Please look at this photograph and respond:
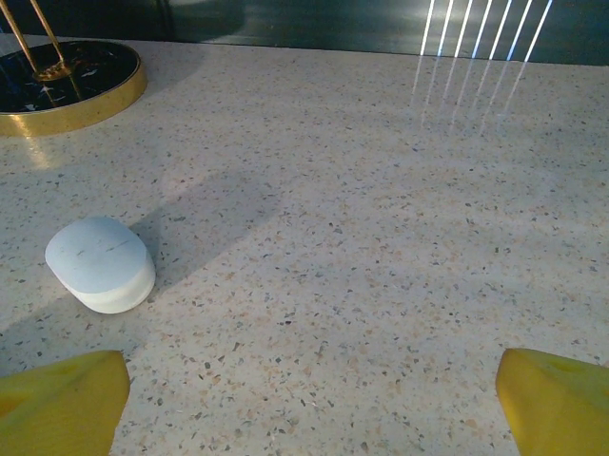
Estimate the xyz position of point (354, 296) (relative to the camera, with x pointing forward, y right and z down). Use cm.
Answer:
(19.9, 2.6, 3.5)

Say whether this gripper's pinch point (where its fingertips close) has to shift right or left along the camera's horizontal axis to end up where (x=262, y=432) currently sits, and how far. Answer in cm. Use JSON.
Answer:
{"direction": "left", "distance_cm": 2.0}

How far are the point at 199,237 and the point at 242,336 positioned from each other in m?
0.075

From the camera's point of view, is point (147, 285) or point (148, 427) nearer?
point (148, 427)

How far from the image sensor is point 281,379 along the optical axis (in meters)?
0.169

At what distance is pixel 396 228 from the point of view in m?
0.233

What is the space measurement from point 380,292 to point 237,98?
0.240 metres

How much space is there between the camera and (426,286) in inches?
7.98

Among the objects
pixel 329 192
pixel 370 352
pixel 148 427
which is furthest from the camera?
pixel 329 192

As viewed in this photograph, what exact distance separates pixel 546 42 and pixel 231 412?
0.454 m

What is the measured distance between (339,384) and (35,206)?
23.0 cm

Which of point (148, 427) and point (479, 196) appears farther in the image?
point (479, 196)

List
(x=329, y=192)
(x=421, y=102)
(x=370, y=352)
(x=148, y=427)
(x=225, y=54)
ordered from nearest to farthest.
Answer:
1. (x=148, y=427)
2. (x=370, y=352)
3. (x=329, y=192)
4. (x=421, y=102)
5. (x=225, y=54)

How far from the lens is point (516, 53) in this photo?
39.6 centimetres

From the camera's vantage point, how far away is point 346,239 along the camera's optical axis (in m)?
0.226

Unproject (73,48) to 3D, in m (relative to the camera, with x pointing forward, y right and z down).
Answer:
(0.381, -0.240, -0.189)

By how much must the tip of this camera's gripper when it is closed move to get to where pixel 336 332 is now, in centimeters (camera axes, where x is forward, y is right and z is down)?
(9.2, 1.4, 1.5)

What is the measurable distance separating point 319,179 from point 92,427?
21.0 centimetres

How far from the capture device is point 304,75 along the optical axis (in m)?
0.380

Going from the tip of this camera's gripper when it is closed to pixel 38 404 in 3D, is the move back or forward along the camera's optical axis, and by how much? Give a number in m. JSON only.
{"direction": "back", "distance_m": 0.028}

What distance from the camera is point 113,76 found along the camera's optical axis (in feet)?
1.103

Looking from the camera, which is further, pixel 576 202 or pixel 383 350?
pixel 576 202

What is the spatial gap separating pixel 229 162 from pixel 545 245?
218mm

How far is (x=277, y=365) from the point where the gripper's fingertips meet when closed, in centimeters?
8.6

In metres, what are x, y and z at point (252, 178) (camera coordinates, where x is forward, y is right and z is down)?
(0.267, -0.038, -0.039)

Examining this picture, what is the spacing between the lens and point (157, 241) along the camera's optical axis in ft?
0.741

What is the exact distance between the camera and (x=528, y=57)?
396mm
